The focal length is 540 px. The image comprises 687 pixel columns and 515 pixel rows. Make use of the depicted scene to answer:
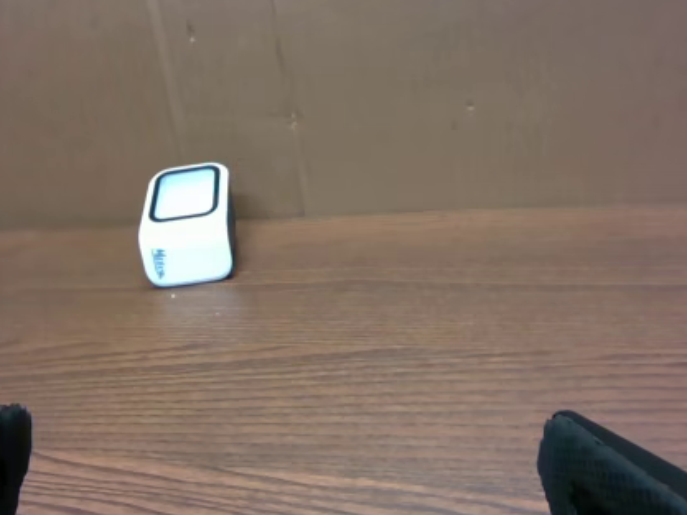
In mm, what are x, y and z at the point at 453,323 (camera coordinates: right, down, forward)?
(85, 51, 430)

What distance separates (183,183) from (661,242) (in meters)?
0.46

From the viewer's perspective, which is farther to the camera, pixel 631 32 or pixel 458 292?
pixel 631 32

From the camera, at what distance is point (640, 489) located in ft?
0.24

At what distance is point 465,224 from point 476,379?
24.3 centimetres

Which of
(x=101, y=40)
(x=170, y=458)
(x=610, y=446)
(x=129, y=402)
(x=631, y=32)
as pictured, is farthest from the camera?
(x=101, y=40)

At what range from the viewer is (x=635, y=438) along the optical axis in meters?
0.32

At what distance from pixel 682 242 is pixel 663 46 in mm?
181

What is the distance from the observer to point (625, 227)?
1.775ft

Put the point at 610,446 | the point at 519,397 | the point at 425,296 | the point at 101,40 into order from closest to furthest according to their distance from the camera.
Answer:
the point at 610,446 < the point at 519,397 < the point at 425,296 < the point at 101,40

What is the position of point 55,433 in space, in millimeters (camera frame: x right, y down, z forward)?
(-201, 123, 355)

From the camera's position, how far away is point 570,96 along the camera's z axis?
0.55m

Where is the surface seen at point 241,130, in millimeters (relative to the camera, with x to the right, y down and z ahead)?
(-120, -148, 611)

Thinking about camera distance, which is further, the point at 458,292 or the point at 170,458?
the point at 458,292

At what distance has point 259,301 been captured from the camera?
485 millimetres

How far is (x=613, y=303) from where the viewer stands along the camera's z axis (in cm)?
43.4

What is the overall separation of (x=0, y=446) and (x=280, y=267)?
457mm

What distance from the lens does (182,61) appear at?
58.2cm

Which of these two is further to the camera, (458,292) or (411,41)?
(411,41)

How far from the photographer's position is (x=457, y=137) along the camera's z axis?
0.58 m

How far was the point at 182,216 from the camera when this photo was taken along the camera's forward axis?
0.52 metres

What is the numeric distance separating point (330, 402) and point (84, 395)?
0.19 m

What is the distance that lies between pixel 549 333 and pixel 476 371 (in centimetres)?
7.0
